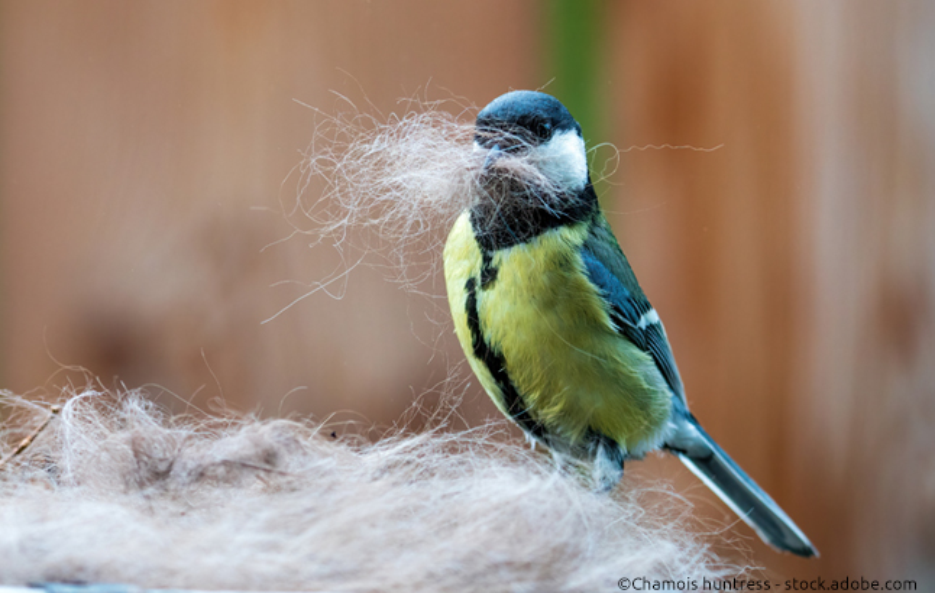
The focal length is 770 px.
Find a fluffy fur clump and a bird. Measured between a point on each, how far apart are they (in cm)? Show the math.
Fluffy fur clump: at (405, 178), depth: about 16.9 cm
Bird: at (573, 317), depth: about 17.6 cm
Difference in the image plane: about 4.9 cm
Depth difference = 17.6 - 16.9 = 0.7 cm
Straight-line distance = sqrt(difference in the image plane^2 + depth difference^2) = sqrt(4.9^2 + 0.7^2) = 4.9 cm
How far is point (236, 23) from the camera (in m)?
0.23
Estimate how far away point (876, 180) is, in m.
0.22
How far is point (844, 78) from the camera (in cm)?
22.1
